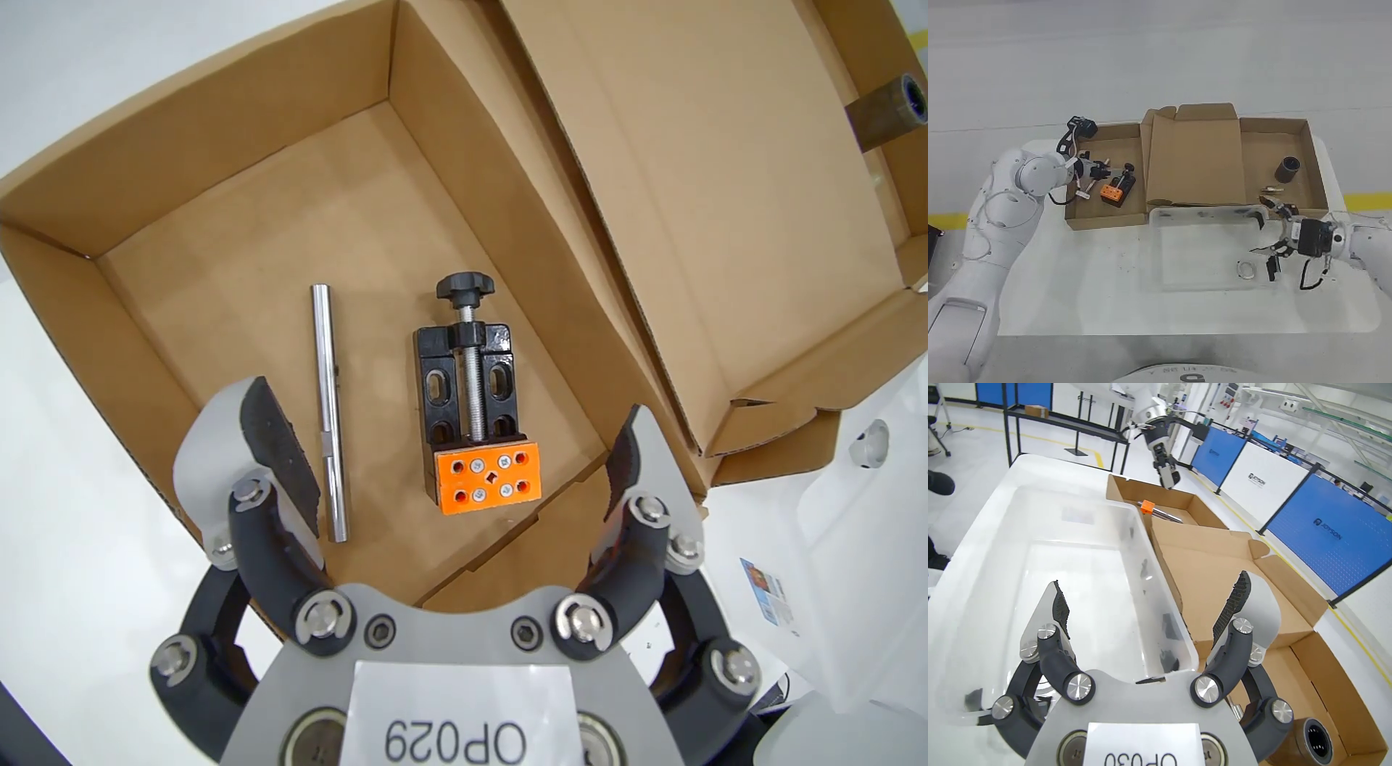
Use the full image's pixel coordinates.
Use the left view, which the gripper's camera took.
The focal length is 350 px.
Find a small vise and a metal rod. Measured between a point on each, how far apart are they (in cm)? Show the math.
Small vise: pixel (475, 427), depth ≈ 19.9 cm
Metal rod: pixel (330, 413), depth ≈ 20.9 cm
Offset in the image plane ≈ 8.7 cm
Depth offset = 20.9 - 19.9 = 1.0 cm
Straight-line distance = √(offset in the image plane² + depth offset²) = √(8.7² + 1.0²) = 8.8 cm
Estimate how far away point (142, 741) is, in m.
0.19
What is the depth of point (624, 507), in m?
0.08
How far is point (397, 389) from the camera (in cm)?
22.2
